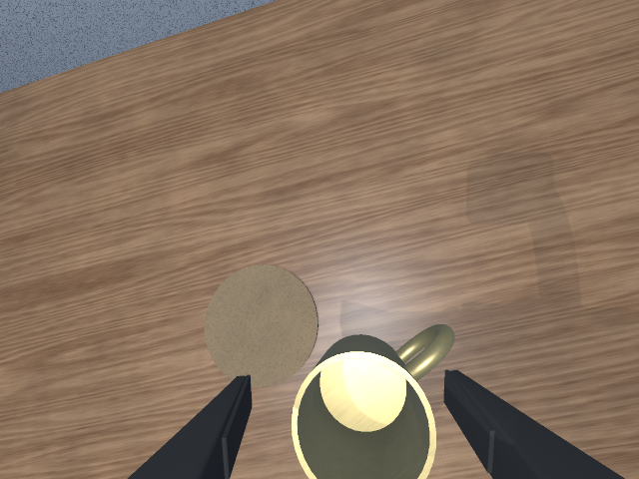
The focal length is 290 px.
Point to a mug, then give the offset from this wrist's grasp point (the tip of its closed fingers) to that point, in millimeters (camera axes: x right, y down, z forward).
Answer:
(369, 409), offset (27, 70, 105)

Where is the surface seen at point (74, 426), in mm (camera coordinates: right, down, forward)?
(-214, 164, 252)

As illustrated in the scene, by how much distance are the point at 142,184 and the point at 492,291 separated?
339 millimetres

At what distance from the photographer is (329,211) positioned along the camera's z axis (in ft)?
0.85

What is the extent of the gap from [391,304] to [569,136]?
20.5 centimetres

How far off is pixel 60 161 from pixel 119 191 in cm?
8.9

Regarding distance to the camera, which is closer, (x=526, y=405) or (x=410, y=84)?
(x=526, y=405)

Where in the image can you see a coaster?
(261, 324)

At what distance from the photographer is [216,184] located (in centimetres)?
28.2

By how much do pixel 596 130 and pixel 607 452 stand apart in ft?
0.79

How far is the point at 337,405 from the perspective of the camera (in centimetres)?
22.0

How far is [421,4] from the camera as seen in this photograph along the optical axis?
29.0cm

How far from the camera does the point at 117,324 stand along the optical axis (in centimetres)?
26.6

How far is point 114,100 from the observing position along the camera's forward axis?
324 millimetres

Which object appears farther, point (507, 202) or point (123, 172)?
point (123, 172)

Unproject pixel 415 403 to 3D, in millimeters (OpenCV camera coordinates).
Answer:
(59, 101, 176)

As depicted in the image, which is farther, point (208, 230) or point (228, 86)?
point (228, 86)

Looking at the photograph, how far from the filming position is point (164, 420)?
0.24 m

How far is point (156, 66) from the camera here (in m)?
0.33
